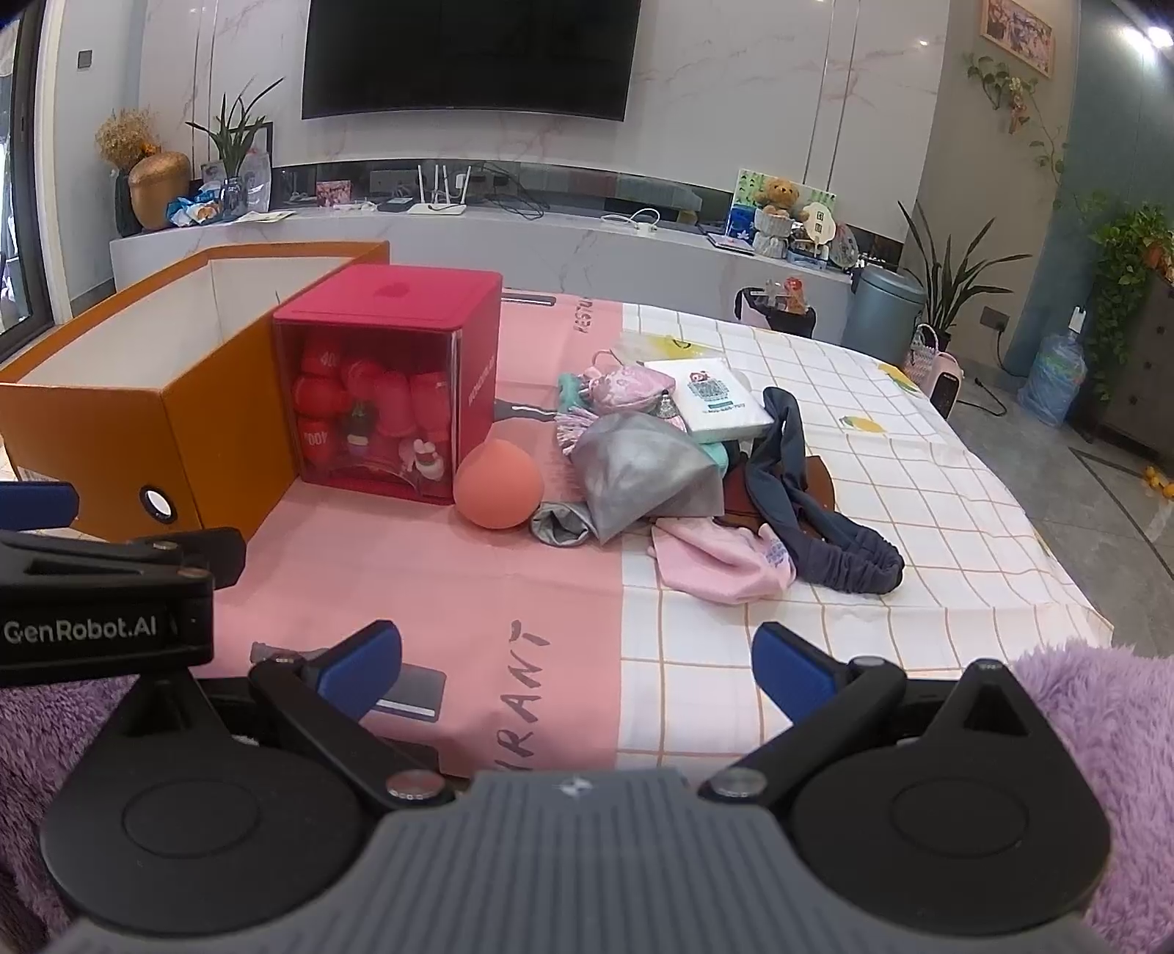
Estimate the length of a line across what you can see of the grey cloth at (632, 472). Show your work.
Actual size ≈ 7.3 cm
Edges: (582, 484), (707, 455)
Apparent size = √((707 - 582)² + (484 - 455)²) = 128 px
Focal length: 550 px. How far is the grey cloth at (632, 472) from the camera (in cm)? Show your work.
Distance = focal length × actual size / apparent size = 550 × 7.3 / 128 = 31.4 cm
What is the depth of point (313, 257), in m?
0.42
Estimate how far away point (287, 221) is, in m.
1.58
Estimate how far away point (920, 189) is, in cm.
155.5
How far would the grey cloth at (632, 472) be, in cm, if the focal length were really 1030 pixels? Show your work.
Distance = focal length × actual size / apparent size = 1030 × 7.3 / 128 = 58.7 cm
